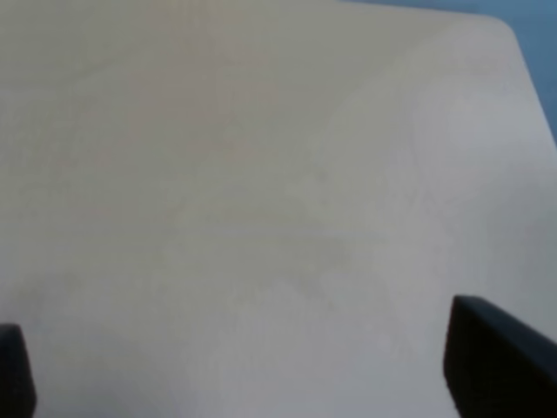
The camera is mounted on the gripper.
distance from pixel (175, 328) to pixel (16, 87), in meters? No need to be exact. 0.23 m.
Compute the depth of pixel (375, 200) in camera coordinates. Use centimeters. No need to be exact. 36 cm.
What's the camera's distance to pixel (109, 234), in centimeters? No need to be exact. 34 cm.
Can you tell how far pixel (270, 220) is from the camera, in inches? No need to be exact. 14 in.
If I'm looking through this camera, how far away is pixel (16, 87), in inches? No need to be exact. 16 in.
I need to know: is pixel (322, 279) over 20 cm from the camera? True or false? True.
